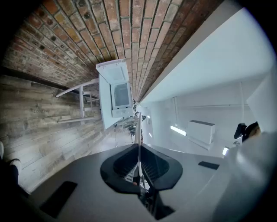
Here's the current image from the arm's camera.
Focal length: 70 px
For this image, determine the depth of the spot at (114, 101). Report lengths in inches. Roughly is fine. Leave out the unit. 30
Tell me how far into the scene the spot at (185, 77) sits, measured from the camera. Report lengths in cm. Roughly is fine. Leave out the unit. 70
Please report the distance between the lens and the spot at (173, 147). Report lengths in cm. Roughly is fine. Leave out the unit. 306
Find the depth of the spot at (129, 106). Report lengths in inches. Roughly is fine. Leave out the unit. 30
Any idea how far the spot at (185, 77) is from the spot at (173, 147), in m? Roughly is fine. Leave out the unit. 3.58
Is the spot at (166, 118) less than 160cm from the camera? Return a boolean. false
